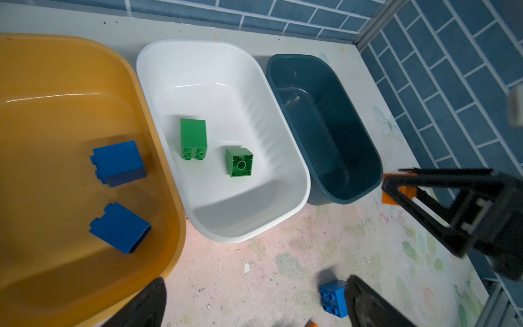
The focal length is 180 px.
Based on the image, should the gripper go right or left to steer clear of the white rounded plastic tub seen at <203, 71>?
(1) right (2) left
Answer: 1
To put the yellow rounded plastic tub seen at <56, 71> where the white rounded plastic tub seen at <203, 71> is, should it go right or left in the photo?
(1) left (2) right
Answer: 2
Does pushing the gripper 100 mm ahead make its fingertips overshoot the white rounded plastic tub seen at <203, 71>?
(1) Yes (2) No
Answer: 2
